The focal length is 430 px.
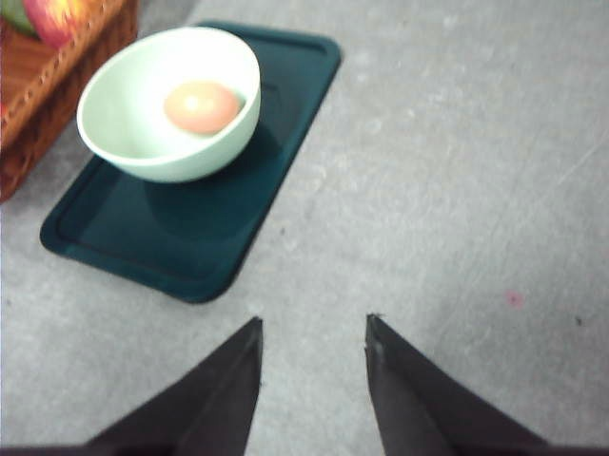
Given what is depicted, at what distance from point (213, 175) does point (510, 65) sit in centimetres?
26.3

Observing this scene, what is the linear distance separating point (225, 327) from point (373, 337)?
0.19m

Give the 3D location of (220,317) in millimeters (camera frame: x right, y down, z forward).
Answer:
(-62, 61, 288)

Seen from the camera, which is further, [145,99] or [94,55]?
[94,55]

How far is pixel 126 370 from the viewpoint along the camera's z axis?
279 millimetres

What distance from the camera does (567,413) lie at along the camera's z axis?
0.772 ft

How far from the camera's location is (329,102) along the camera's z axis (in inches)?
14.51

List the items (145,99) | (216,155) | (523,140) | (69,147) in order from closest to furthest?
1. (216,155)
2. (523,140)
3. (145,99)
4. (69,147)

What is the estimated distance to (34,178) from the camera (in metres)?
0.37

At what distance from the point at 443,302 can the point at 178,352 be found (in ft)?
0.57

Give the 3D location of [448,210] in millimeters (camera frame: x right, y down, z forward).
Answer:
(96, -12, 304)

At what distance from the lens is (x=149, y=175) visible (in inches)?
11.69

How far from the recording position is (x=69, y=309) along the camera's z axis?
30.5cm

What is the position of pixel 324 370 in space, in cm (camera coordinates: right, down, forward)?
(0.7, 8.8, 26.3)

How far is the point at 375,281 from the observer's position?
0.938 feet

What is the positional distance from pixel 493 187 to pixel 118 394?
0.940 feet

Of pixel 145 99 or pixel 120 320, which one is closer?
pixel 120 320

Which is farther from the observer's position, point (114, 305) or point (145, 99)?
point (145, 99)

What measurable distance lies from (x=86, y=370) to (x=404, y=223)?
234 mm

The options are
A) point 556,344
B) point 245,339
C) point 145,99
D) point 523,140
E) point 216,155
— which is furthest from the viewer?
point 145,99

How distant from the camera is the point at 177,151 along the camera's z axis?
35.2 centimetres

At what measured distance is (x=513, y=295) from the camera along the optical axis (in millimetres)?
270

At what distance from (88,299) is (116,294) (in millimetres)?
20
